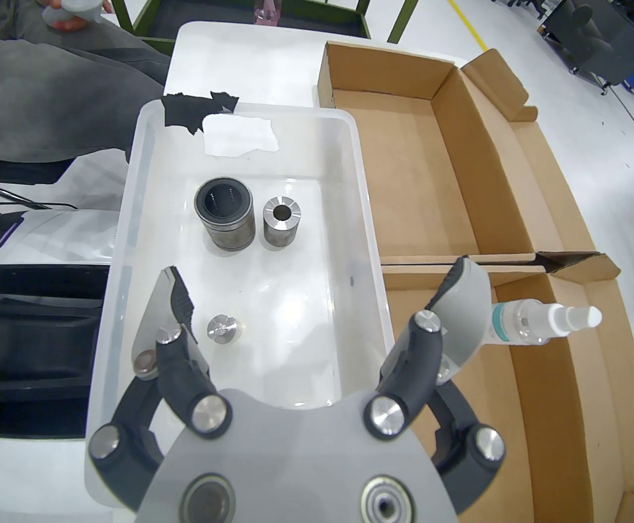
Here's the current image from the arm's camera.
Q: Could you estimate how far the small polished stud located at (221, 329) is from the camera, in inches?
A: 9.0 inches
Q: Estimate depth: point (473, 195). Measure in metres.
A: 0.332 metres
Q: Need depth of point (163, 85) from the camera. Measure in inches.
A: 16.3 inches
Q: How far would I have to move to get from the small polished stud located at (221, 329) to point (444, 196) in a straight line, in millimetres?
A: 345 millimetres
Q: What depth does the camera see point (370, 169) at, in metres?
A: 0.339 metres
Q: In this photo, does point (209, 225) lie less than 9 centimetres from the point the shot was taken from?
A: nope
